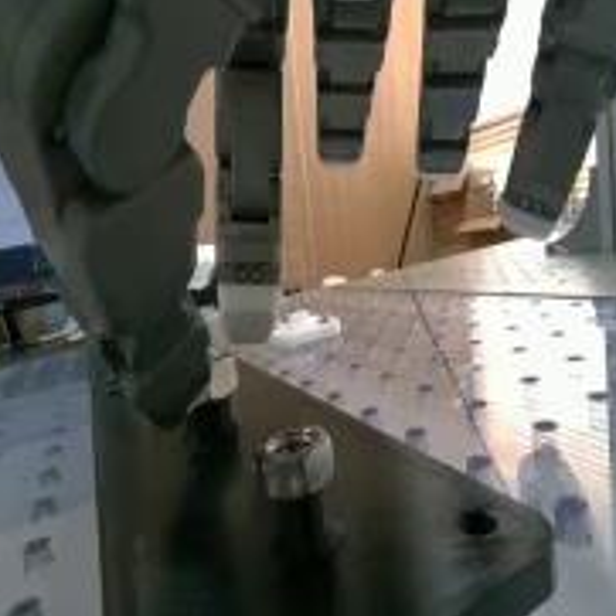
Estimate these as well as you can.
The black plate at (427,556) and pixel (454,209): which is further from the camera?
Pixel (454,209), by depth.

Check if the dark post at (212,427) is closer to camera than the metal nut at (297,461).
no

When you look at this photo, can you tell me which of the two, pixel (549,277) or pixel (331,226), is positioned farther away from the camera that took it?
Pixel (331,226).

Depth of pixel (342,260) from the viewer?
Looks like 10.2 ft.

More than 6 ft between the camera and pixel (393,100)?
yes

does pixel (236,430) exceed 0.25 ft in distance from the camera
yes

